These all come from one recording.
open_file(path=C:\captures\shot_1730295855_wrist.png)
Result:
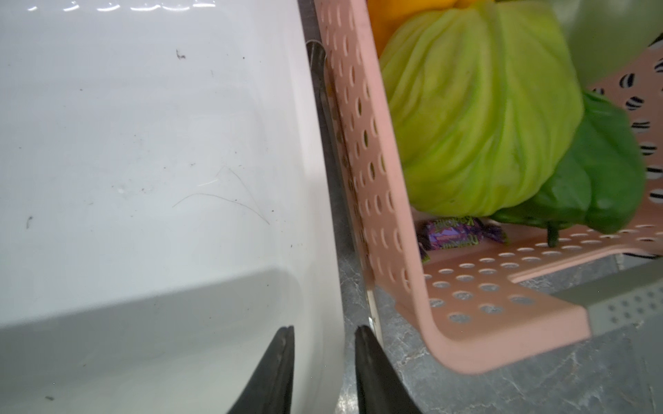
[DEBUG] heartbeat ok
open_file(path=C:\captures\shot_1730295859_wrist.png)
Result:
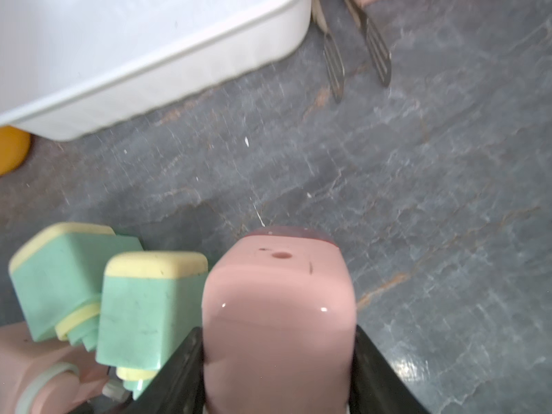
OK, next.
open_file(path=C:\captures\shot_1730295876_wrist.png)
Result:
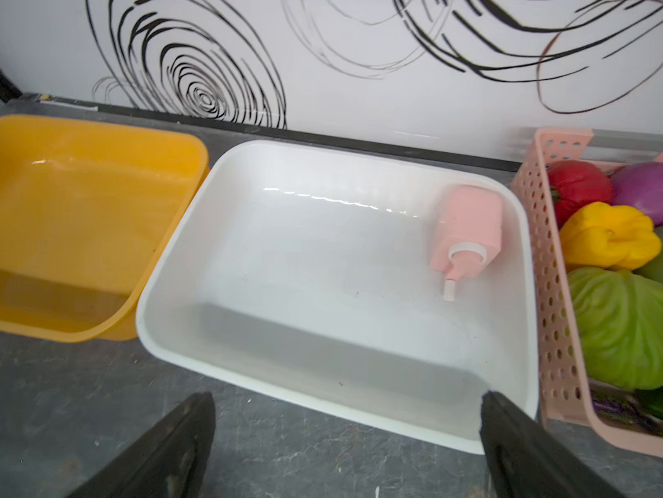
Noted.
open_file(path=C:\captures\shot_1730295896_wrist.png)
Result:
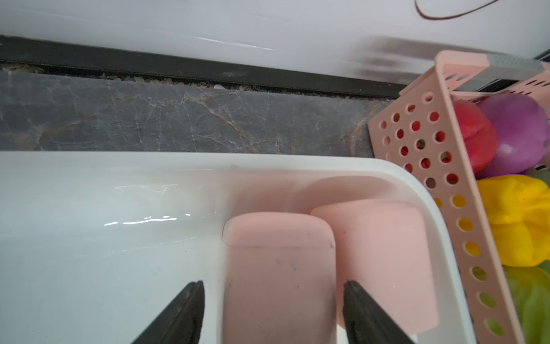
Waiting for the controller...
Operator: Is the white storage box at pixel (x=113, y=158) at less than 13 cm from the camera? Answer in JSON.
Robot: {"estimate": true}
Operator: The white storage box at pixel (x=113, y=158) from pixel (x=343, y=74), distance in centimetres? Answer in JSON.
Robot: {"estimate_cm": 25.0}
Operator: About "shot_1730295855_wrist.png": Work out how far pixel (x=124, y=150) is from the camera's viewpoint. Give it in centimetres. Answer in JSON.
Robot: {"estimate_cm": 14.0}
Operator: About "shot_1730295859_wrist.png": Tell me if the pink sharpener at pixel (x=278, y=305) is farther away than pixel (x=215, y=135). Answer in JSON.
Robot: {"estimate": false}
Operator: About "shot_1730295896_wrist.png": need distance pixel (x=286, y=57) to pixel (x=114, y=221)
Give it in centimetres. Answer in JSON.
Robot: {"estimate_cm": 20.7}
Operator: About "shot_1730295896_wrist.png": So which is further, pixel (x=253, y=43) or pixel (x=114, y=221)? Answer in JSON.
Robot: {"estimate": "pixel (x=253, y=43)"}
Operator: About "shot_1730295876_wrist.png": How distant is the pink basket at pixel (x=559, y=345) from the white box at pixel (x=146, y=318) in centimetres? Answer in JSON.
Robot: {"estimate_cm": 36.7}
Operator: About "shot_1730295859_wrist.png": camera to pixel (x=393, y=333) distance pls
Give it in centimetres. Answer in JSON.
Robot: {"estimate_cm": 18.4}
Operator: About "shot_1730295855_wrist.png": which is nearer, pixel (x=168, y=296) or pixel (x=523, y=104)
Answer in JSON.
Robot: {"estimate": "pixel (x=523, y=104)"}
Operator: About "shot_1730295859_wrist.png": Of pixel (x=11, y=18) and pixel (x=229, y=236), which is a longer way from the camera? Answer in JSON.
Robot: {"estimate": "pixel (x=11, y=18)"}
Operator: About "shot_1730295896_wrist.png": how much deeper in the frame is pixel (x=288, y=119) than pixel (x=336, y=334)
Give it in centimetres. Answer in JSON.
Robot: {"estimate_cm": 11.4}
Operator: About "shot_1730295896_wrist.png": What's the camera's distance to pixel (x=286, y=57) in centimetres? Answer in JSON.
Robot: {"estimate_cm": 22.1}
